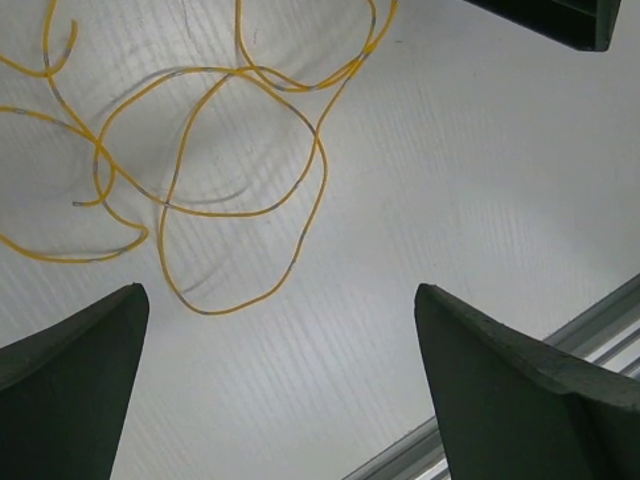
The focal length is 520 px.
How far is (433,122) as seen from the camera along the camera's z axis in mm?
258

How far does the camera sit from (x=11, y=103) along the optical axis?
0.174 m

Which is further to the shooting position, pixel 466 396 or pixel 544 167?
pixel 544 167

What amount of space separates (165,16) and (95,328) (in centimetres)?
13.0

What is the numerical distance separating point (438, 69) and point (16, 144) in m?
0.186

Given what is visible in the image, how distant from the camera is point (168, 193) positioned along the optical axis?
0.210 meters

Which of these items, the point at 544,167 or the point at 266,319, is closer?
the point at 266,319

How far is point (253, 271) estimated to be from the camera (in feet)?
0.784

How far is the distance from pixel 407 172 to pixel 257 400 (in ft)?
0.452

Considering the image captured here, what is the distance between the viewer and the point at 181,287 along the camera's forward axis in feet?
0.739

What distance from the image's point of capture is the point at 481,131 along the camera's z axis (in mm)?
274

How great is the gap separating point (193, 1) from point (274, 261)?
0.115 meters

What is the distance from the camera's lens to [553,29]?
0.586ft

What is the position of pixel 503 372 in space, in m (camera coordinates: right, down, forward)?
(0.032, 0.023, 0.093)

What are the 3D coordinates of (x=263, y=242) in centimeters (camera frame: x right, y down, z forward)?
(-2.6, 0.1, 23.7)

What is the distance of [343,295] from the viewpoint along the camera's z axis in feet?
0.877

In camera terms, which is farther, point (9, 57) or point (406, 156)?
point (406, 156)
